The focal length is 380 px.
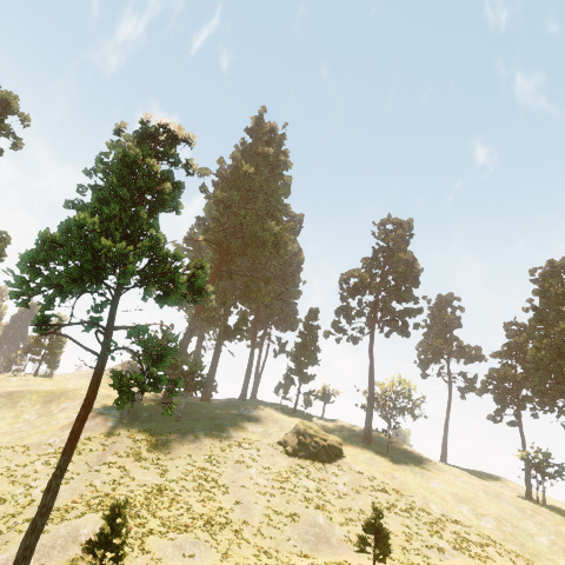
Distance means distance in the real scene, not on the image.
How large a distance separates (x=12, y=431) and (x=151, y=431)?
43.1ft

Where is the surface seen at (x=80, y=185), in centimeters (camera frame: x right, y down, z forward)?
(-1102, -528, 1945)

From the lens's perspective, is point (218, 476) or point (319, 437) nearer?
point (218, 476)

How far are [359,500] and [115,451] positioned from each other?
2049 centimetres

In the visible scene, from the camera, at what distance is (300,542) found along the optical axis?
2447 cm

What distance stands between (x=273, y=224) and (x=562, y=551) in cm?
4157

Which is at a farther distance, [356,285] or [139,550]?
[356,285]

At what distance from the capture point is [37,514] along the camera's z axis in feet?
46.4

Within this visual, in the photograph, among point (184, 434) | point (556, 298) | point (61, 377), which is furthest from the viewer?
point (61, 377)

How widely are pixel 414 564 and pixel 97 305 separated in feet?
82.4

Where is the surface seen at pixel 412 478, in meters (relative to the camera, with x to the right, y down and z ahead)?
(12.39, 19.04, 38.10)

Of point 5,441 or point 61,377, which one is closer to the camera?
point 5,441

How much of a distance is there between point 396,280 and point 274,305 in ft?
67.6

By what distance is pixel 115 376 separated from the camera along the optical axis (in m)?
15.2

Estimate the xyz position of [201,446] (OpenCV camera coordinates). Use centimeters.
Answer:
(-748, 1497, 3381)

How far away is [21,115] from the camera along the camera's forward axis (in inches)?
1368

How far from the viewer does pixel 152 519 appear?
2217 centimetres

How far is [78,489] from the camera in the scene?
25.2 metres

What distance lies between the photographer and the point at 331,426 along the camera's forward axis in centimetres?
5452

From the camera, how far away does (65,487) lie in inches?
1012

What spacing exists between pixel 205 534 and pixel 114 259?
1742 centimetres

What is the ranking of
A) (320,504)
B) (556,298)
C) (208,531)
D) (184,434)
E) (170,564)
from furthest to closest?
1. (556,298)
2. (184,434)
3. (320,504)
4. (208,531)
5. (170,564)

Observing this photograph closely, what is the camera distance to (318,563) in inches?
886
